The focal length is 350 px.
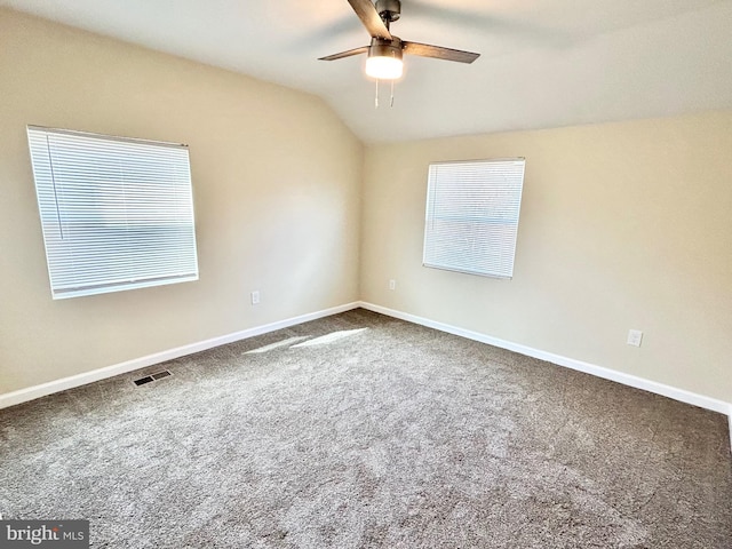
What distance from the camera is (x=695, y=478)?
1.84m

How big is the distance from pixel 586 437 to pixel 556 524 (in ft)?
2.59

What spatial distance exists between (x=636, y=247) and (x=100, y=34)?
4.09m

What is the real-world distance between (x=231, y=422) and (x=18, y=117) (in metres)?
2.29

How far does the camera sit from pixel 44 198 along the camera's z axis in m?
2.27

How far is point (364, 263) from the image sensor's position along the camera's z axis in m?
4.60

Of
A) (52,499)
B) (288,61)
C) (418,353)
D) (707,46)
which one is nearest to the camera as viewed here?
(52,499)

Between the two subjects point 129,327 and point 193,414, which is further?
point 129,327

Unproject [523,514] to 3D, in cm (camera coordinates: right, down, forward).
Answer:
(72, 109, 160)

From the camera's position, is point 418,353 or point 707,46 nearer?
point 707,46

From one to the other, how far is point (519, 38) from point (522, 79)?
464 mm

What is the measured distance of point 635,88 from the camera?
2.31 metres

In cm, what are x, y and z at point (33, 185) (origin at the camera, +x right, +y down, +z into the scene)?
(-211, -56, 223)

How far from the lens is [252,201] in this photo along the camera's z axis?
11.0 feet

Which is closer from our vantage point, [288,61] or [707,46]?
[707,46]

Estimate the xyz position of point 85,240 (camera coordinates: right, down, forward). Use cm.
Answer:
(-197, -24, 246)

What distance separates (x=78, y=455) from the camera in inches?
74.4

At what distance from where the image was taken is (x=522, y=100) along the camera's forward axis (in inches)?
109

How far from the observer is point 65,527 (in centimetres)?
147

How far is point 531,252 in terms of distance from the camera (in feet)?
10.5

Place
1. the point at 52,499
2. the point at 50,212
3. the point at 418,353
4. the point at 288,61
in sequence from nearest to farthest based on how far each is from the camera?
the point at 52,499 < the point at 50,212 < the point at 288,61 < the point at 418,353

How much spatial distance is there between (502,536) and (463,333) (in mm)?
2353

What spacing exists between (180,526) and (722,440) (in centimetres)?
303
